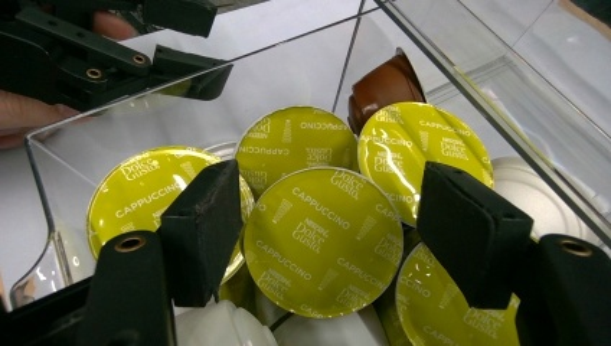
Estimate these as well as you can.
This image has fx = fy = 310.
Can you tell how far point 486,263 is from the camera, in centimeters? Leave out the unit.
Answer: 6.2
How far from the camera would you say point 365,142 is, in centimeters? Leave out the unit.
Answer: 11.5
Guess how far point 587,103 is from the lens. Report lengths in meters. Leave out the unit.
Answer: 0.244
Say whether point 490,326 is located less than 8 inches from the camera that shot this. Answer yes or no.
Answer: yes
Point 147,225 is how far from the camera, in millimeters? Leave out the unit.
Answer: 99
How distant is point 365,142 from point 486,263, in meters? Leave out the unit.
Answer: 0.062
